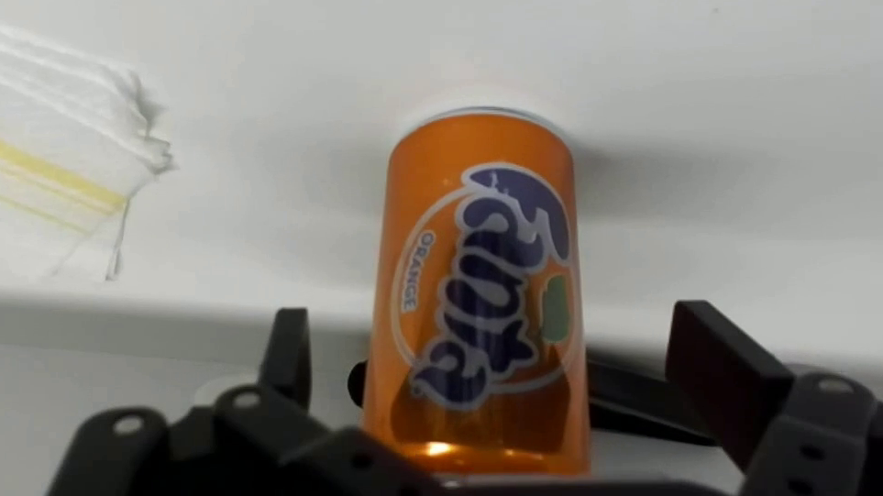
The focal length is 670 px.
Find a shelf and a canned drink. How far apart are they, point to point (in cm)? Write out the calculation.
Shelf: at (283, 189), depth ≈ 23.8 cm
Canned drink: at (489, 281), depth ≈ 16.7 cm
Offset in the image plane ≈ 6.7 cm
Depth offset = 23.8 - 16.7 = 7.1 cm
Straight-line distance = √(offset in the image plane² + depth offset²) = √(6.7² + 7.1²) = 9.8 cm
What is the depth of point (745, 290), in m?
0.27
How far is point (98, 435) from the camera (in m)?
0.10
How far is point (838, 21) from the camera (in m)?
0.15
